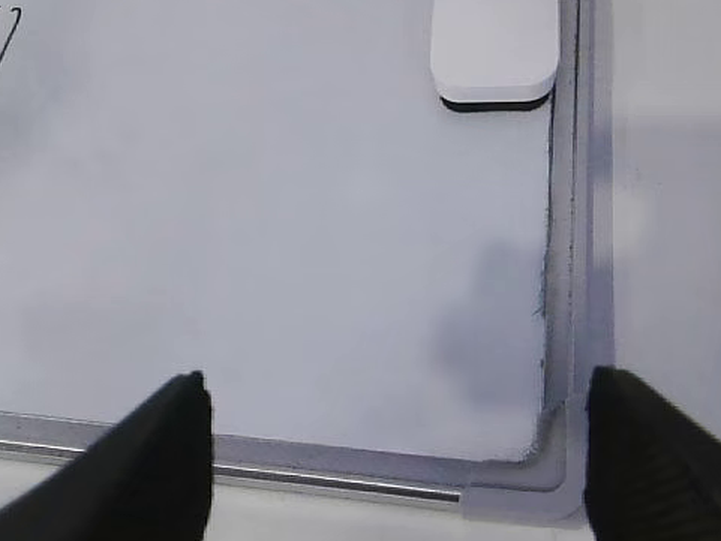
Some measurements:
Along the camera's viewing axis, pixel (570, 150) is thirty-five centimetres out.
The range from the camera to pixel (528, 120) is thirty-six centimetres.
Looking through the camera, pixel (703, 156) is about thirty-four centimetres away.
Pixel (463, 466) is at a depth of twenty-eight centimetres.
Of pixel (62, 17) and pixel (448, 448), the camera is closer to pixel (448, 448).
From the viewpoint of this photo, pixel (206, 442) is twelve centimetres away.
